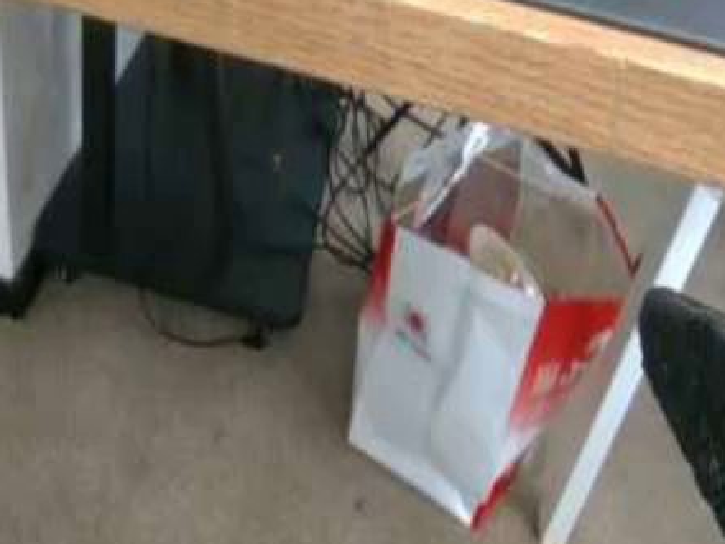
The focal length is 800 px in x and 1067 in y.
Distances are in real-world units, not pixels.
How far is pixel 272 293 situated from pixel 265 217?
132 mm

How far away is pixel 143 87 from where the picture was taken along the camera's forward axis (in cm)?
143.1

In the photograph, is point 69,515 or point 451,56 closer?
point 451,56

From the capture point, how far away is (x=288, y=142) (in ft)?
4.558

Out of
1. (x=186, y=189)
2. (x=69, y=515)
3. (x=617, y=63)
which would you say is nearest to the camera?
(x=617, y=63)

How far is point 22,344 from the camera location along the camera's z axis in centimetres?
110.1

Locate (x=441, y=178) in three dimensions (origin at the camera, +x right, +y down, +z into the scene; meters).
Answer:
(0.101, -0.094, 1.103)

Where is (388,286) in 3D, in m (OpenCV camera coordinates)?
(0.028, 0.014, 0.999)

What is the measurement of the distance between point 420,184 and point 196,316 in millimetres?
369

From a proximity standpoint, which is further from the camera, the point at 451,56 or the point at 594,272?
the point at 594,272

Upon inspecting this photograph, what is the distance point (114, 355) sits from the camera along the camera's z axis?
1120mm

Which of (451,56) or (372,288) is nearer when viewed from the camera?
(451,56)

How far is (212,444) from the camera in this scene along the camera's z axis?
41.53 inches

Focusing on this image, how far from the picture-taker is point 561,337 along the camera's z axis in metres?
0.951

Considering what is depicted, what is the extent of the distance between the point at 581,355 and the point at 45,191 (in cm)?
77.4

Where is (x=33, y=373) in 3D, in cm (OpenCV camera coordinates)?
(-46.2, 10.8, 107.1)

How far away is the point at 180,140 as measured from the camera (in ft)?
4.426

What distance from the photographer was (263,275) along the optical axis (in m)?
1.183

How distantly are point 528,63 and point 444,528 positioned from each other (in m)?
0.877

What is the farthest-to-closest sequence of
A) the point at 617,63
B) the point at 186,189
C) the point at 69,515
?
the point at 186,189 > the point at 69,515 > the point at 617,63

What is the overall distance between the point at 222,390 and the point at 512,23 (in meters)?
0.944

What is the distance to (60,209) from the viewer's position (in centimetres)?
118.6

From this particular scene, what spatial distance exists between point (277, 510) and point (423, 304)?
0.268 m
